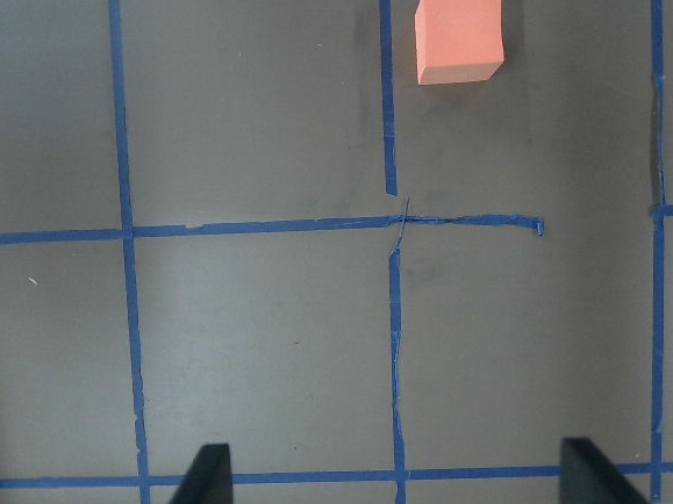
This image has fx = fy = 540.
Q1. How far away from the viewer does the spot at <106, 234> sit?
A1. Depth: 50.6 cm.

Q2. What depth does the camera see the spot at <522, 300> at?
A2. Somewhere near 48.6 cm.

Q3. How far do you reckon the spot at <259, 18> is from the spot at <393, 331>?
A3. 30.7 cm or so.

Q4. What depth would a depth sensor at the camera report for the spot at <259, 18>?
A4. 48.5 cm, roughly.

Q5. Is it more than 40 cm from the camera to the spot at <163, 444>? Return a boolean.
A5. true

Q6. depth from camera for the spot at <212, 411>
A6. I'd estimate 51.1 cm.

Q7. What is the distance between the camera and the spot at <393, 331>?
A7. Close to 49.5 cm.

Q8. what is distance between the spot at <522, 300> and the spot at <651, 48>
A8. The distance is about 24.7 cm.

